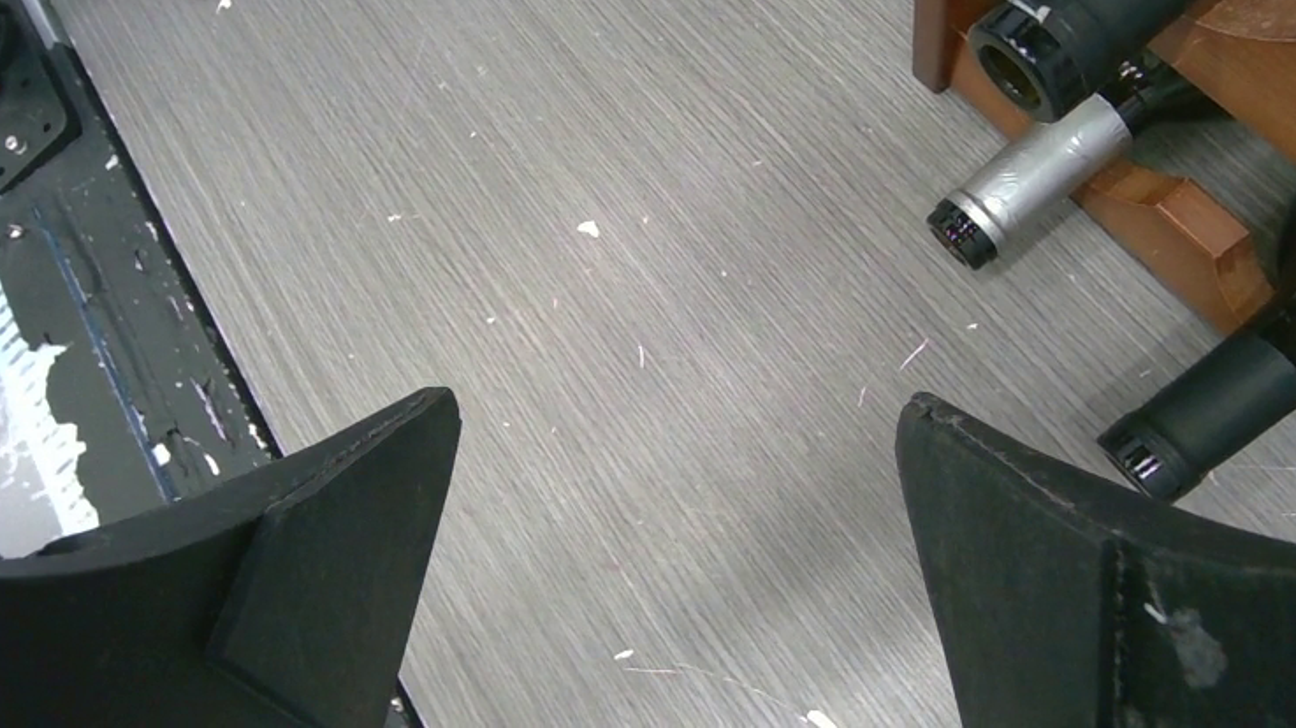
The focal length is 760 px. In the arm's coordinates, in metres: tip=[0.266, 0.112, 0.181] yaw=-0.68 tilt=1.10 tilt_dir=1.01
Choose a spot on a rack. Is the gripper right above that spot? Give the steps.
Rack: pixel (1288, 55)
Where the gripper would land: (773, 445)
Error right in the image ≈ 0.128 m
Error up in the image ≈ 0.073 m
Image right, in the arm's axes = (cos(yaw), sin(yaw)) = (cos(-0.68), sin(-0.68)) = (0.778, -0.629)
Image up, in the arm's axes = (-sin(yaw), cos(yaw)) = (0.629, 0.778)
Move = error right * image right + error up * image up = 0.128 * (0.778, -0.629) + 0.073 * (0.629, 0.778) = (0.146, -0.024) m
Target = tip + move = (0.266, 0.112) + (0.146, -0.024) = (0.412, 0.088) m
Length of the move = sqrt(0.146^2 + (-0.024)^2) = 0.148 m
Lined up (within 0.02 m)? 0.148 >= 0.02, so no
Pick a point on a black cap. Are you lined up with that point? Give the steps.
Black cap: pixel (971, 245)
Where the gripper would land: (773, 445)
Error right in the image ≈ 0.077 m
Error up in the image ≈ 0.066 m
Image right, in the arm's axes = (cos(yaw), sin(yaw)) = (cos(-0.68), sin(-0.68)) = (0.778, -0.629)
Image up, in the arm's axes = (-sin(yaw), cos(yaw)) = (0.629, 0.778)
Move = error right * image right + error up * image up = 0.077 * (0.778, -0.629) + 0.066 * (0.629, 0.778) = (0.101, 0.003) m
Target = tip + move = (0.266, 0.112) + (0.101, 0.003) = (0.367, 0.115) m
Length of the move = sqrt(0.101^2 + 0.003^2) = 0.101 m
Lined up (within 0.02 m)? 0.101 >= 0.02, so no
